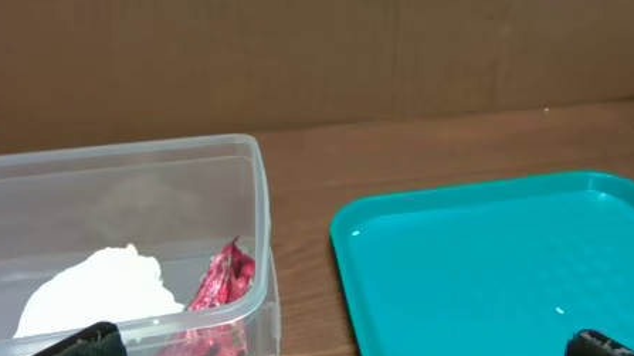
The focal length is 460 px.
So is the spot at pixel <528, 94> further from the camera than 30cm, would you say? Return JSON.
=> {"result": true}
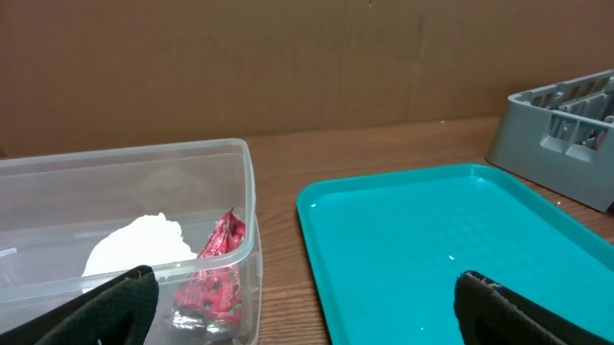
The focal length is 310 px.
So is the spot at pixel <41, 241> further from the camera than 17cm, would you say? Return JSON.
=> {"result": true}
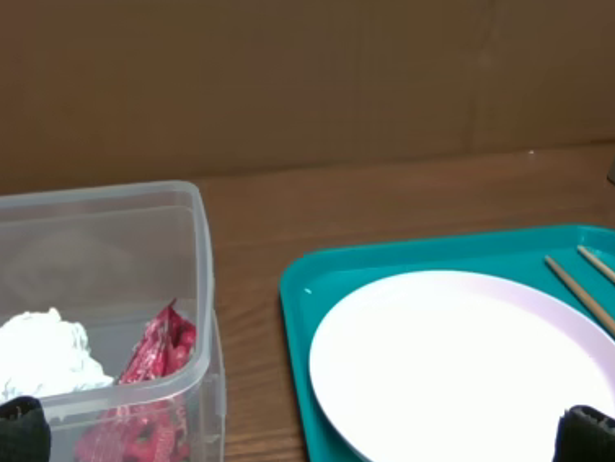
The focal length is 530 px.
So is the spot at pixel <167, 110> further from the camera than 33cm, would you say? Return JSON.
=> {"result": true}
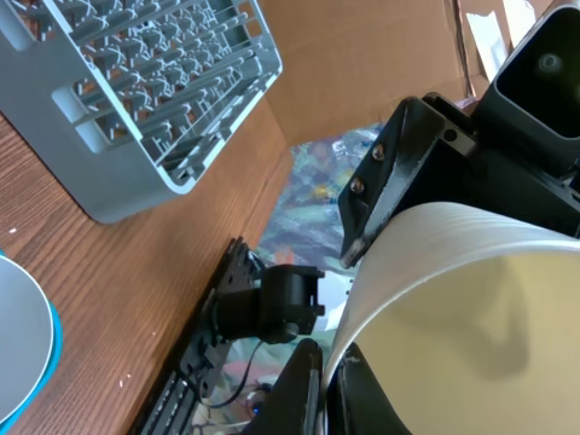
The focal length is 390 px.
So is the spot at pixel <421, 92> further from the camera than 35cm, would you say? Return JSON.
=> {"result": true}
